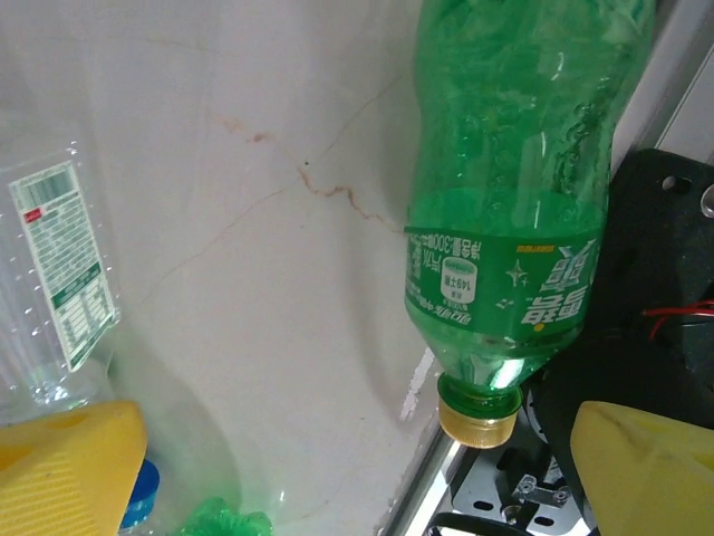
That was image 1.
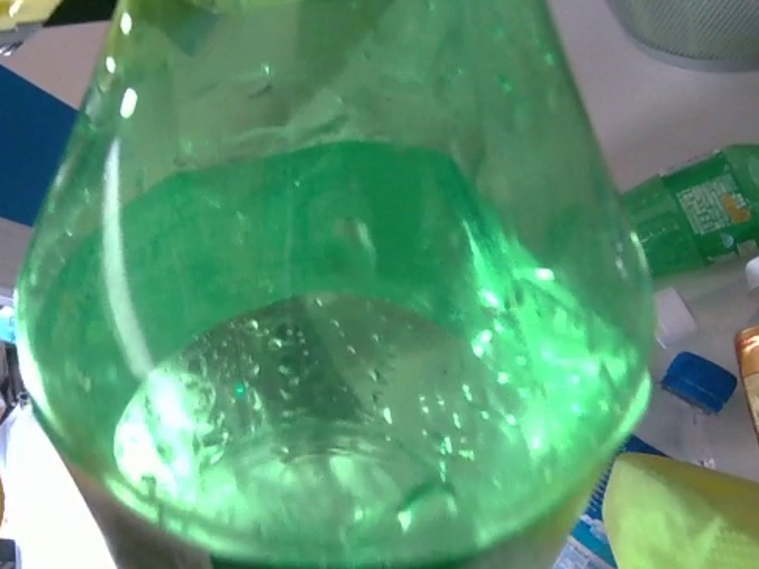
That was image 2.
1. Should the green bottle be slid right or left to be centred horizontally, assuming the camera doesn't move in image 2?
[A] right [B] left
[B] left
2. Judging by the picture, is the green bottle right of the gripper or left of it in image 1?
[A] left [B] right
[B] right
